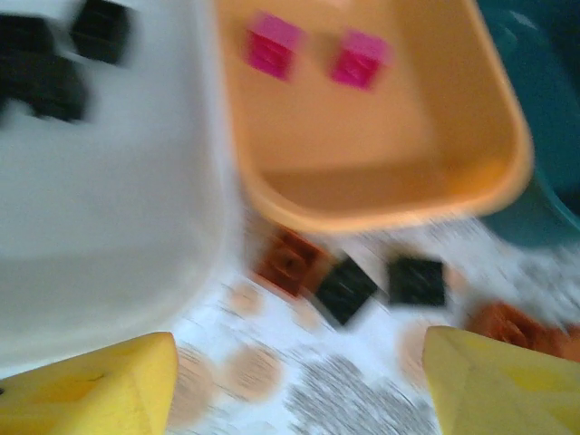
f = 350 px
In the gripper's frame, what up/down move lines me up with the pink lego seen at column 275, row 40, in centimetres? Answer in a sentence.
The TCP, moving up or down in gripper coordinates to center on the pink lego seen at column 275, row 40, needs to go 7.6 centimetres up.

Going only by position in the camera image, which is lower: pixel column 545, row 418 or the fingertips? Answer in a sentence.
In the camera image, pixel column 545, row 418 appears lower than the fingertips.

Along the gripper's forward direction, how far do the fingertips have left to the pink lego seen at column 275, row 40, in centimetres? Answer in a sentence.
In the gripper's forward direction, the gap from the tips to the pink lego seen at column 275, row 40 measures 18.1 centimetres.

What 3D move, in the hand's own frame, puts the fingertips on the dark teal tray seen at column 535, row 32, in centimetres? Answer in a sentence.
The fingertips will meet the dark teal tray seen at column 535, row 32 after a gripper-frame move of 22.3 centimetres to the right, 8.6 centimetres up and 30.1 centimetres forward.

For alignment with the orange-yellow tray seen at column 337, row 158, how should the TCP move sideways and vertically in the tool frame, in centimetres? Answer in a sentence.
To aim the arm at the orange-yellow tray seen at column 337, row 158, jog it 2.8 centimetres to the right and 0.4 centimetres up.

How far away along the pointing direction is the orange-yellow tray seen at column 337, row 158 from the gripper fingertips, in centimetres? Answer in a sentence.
The forward distance from the fingertips along the gripper's pointing direction to the orange-yellow tray seen at column 337, row 158 is 16.5 centimetres.

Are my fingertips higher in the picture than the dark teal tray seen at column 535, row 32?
No.

